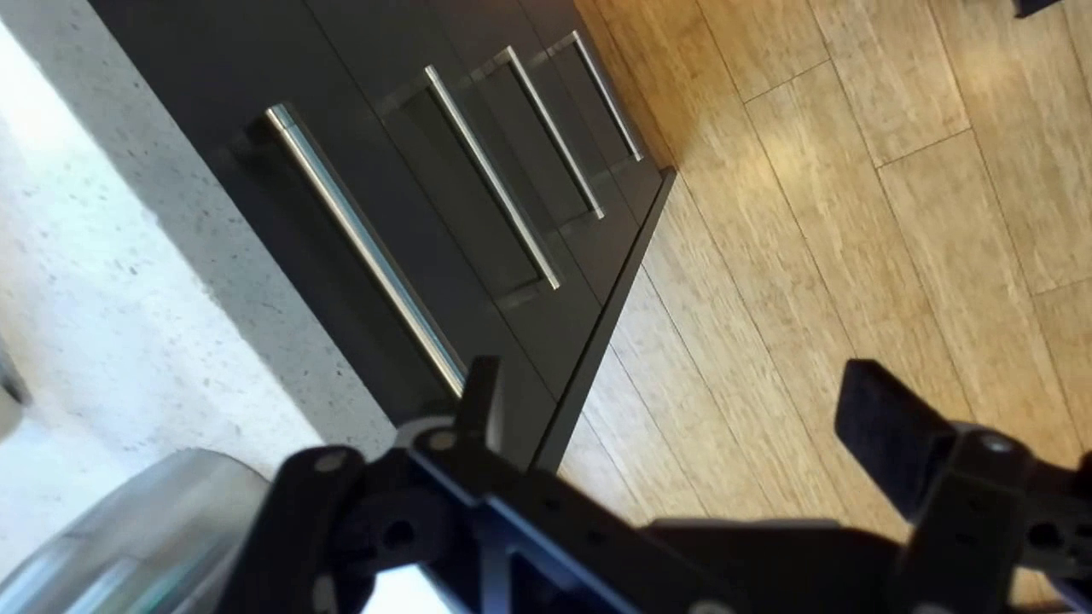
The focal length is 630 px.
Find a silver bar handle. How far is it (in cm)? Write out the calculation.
Position in the image: (529, 237)
Edges: (427, 66), (558, 287)
Span in pixels = sqrt((558 - 427)^2 + (287 - 66)^2) = 257 px
Physical span ≈ 17.0 cm
Distance = focal length * physical span / span in pixels = 630 * 17.0 / 257 = 41.7 cm
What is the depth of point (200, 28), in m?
0.286
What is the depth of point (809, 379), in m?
1.160
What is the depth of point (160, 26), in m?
0.269
